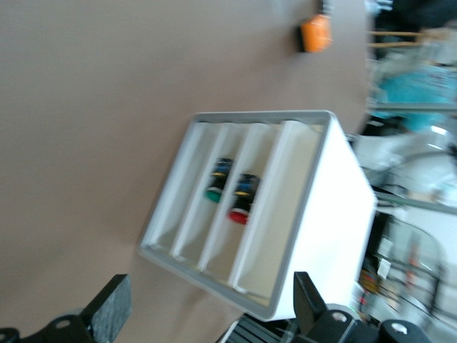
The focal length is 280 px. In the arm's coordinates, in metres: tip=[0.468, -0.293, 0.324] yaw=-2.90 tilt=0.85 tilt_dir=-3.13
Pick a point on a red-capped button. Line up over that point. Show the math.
Red-capped button: pixel (241, 204)
Spot straight below the gripper: (45, 181)
Error right in the image ≈ 0.218 m
Error up in the image ≈ -0.058 m
Image right, in the arm's axes = (cos(yaw), sin(yaw)) = (cos(-2.90), sin(-2.90)) = (-0.971, -0.239)
Image up, in the arm's axes = (-sin(yaw), cos(yaw)) = (0.239, -0.971)
Move = error right * image right + error up * image up = 0.218 * (-0.971, -0.239) + (-0.058) * (0.239, -0.971) = (-0.226, 0.004) m
Target = tip + move = (0.468, -0.293) + (-0.226, 0.004) = (0.242, -0.289) m
Length of the move = sqrt((-0.226)^2 + 0.004^2) = 0.226 m
Lined up before the move (within 0.02 m)? 0.226 >= 0.02, so no
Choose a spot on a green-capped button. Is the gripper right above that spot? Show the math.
Green-capped button: pixel (216, 184)
Spot straight below the gripper: (45, 181)
Error right in the image ≈ 0.225 m
Error up in the image ≈ -0.039 m
Image right, in the arm's axes = (cos(yaw), sin(yaw)) = (cos(-2.90), sin(-2.90)) = (-0.971, -0.239)
Image up, in the arm's axes = (-sin(yaw), cos(yaw)) = (0.239, -0.971)
Move = error right * image right + error up * image up = 0.225 * (-0.971, -0.239) + (-0.039) * (0.239, -0.971) = (-0.228, -0.016) m
Target = tip + move = (0.468, -0.293) + (-0.228, -0.016) = (0.240, -0.309) m
Length of the move = sqrt((-0.228)^2 + (-0.016)^2) = 0.229 m
Lined up (within 0.02 m)? 0.229 >= 0.02, so no
